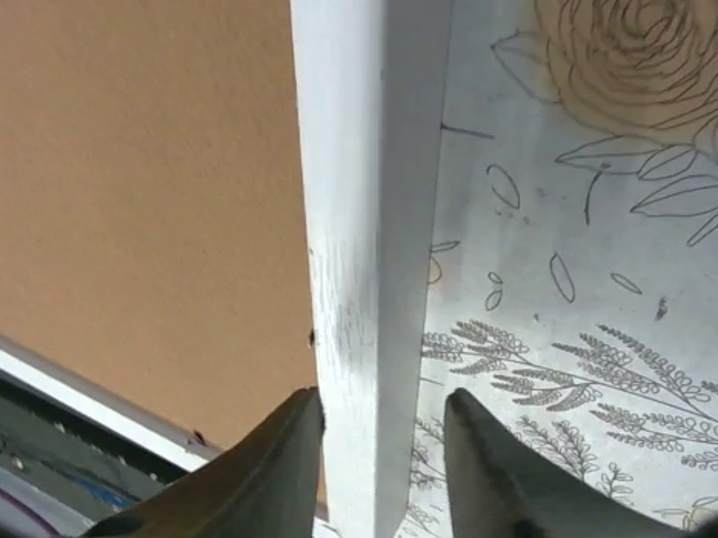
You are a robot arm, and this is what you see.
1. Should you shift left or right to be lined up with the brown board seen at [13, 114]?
Left
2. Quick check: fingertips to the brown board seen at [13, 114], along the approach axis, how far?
9.8 centimetres
